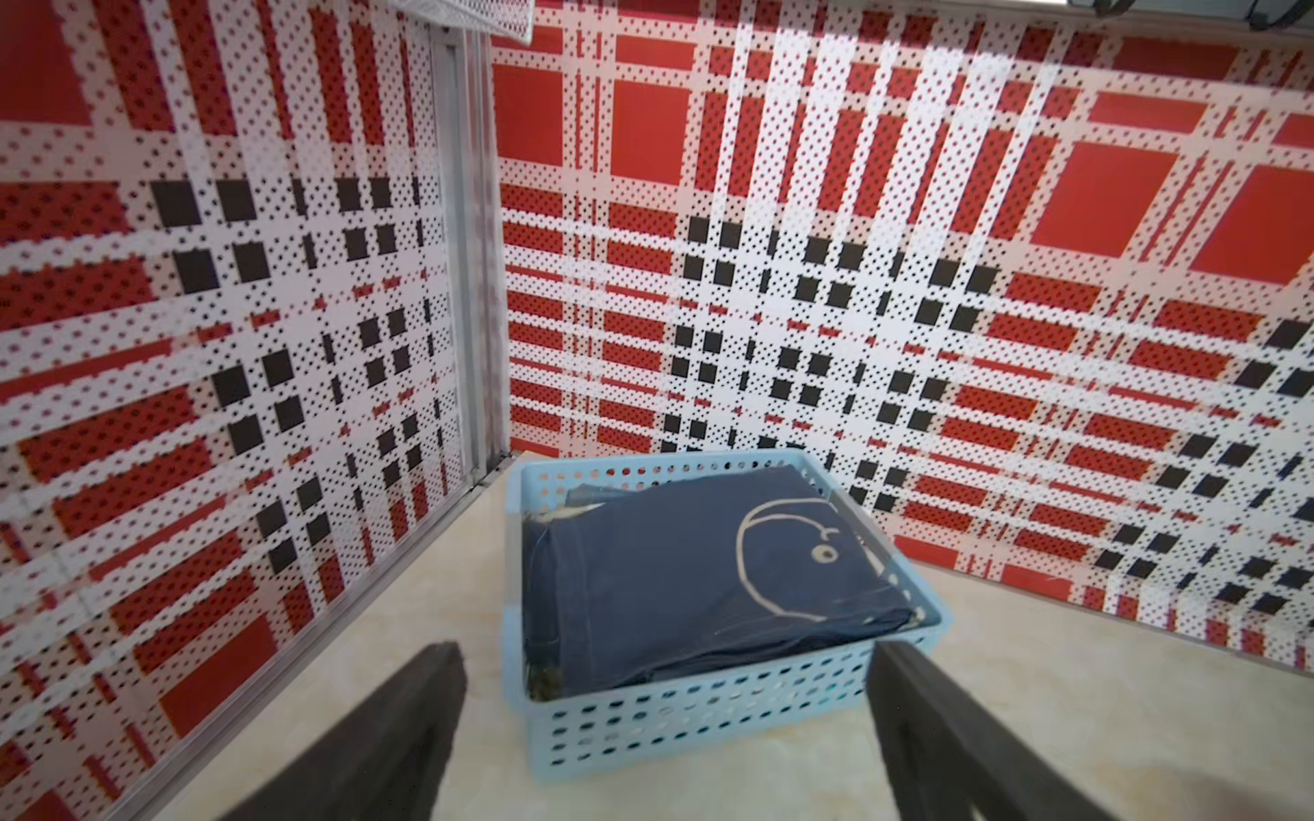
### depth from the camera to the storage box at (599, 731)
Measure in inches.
Around 10.0 inches.

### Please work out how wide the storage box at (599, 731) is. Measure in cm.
Around 29.2 centimetres.

